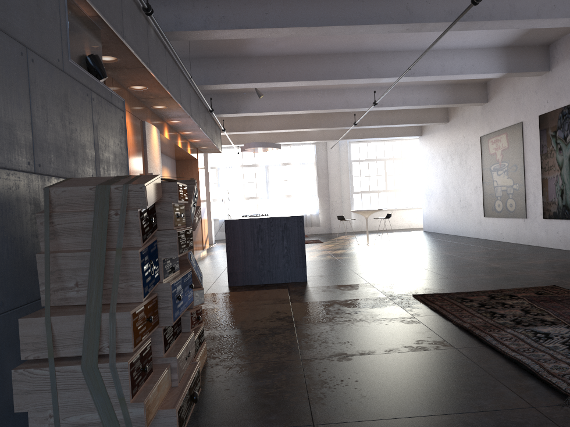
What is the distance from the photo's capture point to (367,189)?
70.7 ft

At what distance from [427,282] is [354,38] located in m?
4.58

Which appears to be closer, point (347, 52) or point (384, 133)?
point (347, 52)

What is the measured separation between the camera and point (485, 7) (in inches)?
273

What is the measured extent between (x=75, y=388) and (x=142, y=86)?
516 centimetres

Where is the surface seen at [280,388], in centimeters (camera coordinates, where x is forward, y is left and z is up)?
(303, 2, -103)

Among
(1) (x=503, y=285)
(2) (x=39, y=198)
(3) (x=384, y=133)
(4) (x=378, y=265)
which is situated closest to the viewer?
(2) (x=39, y=198)

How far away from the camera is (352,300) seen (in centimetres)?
574

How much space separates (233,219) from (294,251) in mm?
998

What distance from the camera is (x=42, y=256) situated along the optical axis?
239 centimetres

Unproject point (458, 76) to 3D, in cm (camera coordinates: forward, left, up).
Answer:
(994, -337, 267)

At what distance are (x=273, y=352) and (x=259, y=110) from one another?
31.4 ft

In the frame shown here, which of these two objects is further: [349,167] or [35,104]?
[349,167]

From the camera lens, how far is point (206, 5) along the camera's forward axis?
22.4 feet

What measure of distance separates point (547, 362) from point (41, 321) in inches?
110

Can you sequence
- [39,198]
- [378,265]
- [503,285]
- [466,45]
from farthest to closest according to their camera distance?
1. [466,45]
2. [378,265]
3. [503,285]
4. [39,198]

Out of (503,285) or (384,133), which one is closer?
(503,285)

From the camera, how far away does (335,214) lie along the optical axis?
21102mm

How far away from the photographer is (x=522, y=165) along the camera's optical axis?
11139 millimetres

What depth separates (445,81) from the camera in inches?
488

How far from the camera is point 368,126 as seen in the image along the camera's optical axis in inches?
616

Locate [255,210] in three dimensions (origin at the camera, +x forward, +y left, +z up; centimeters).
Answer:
(2126, 120, 14)

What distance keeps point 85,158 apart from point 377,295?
11.8 ft
